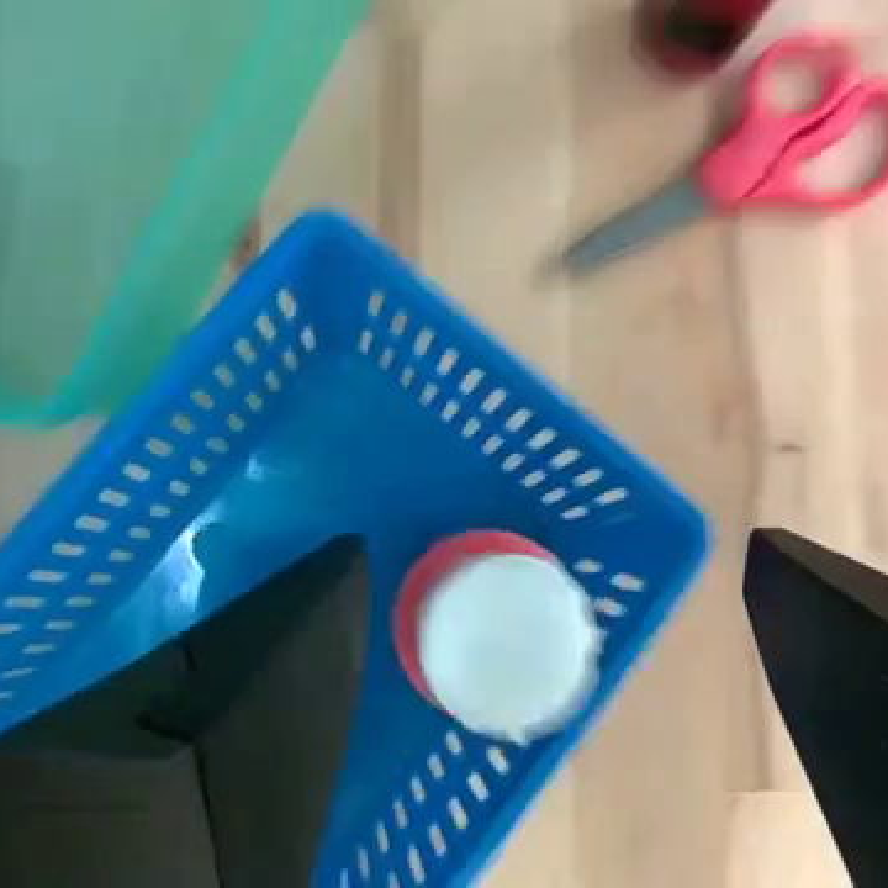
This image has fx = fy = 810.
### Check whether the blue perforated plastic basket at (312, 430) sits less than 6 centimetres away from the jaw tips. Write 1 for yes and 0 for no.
0

